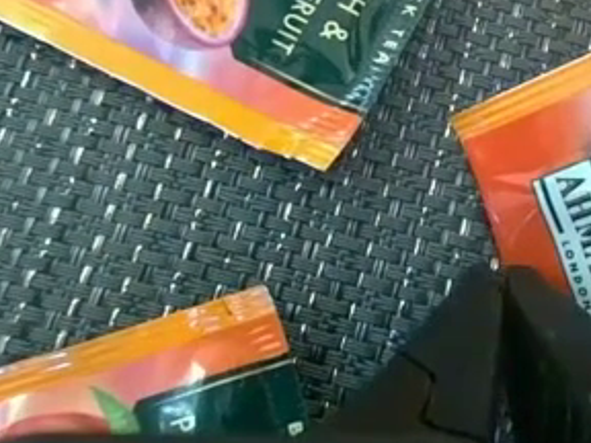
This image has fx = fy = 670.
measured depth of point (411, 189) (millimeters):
109
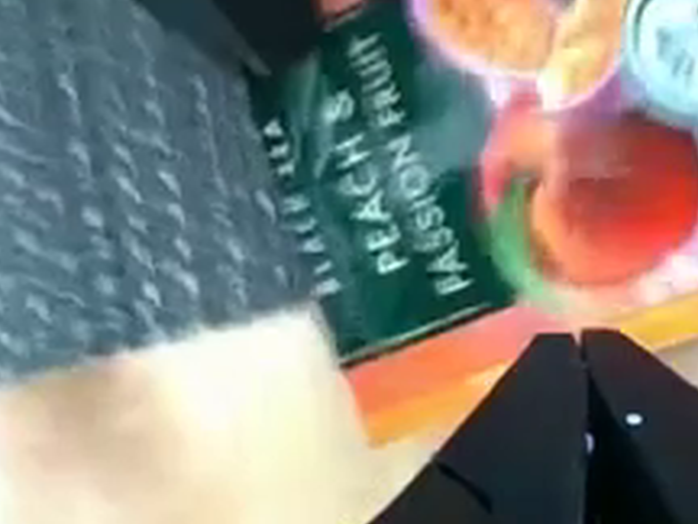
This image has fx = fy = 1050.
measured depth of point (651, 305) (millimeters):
135
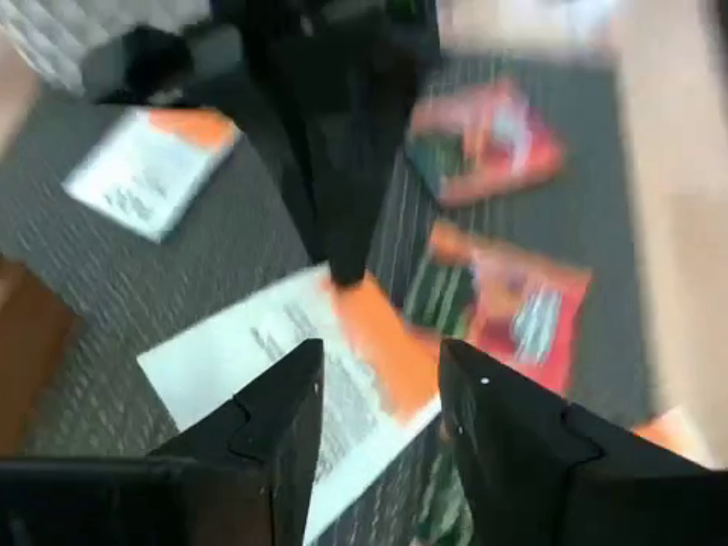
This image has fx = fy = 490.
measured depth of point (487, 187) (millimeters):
276
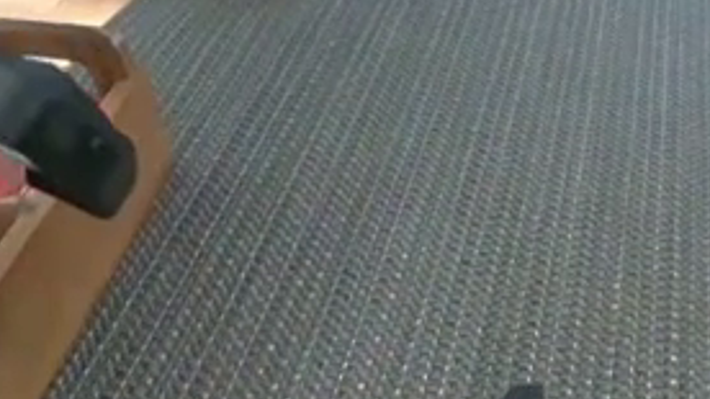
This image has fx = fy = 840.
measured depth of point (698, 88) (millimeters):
421
